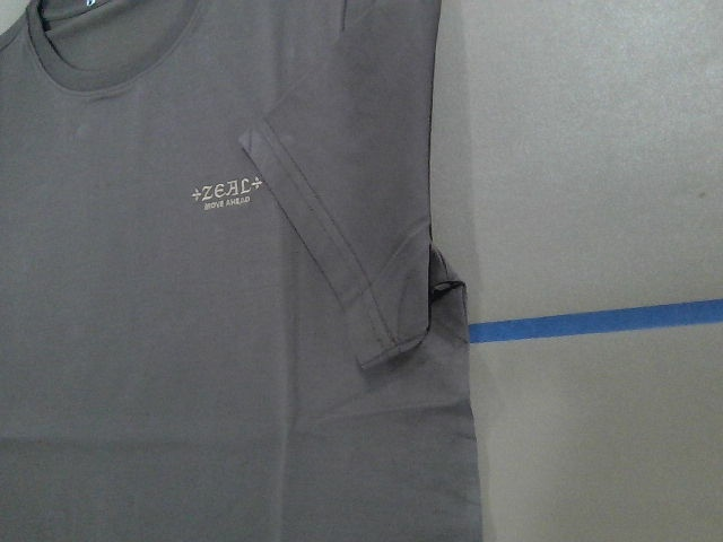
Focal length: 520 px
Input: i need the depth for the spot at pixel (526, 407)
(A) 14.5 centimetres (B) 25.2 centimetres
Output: (B) 25.2 centimetres
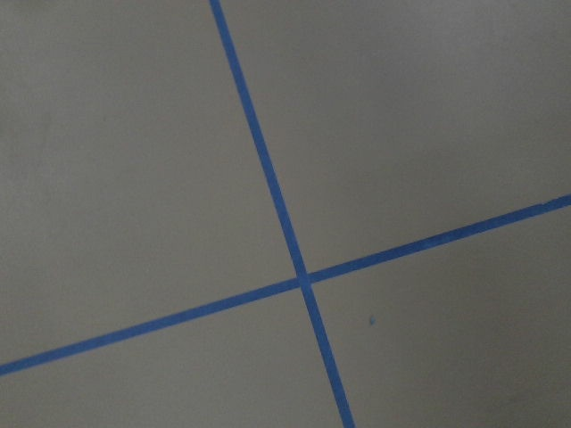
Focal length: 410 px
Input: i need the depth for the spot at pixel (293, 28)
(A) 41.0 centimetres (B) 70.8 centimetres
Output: (A) 41.0 centimetres
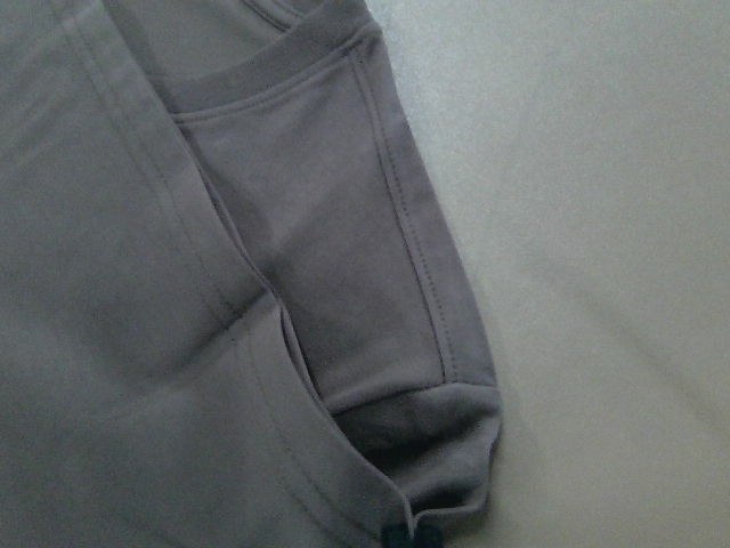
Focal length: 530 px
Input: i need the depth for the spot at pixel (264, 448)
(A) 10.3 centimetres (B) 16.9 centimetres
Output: (B) 16.9 centimetres
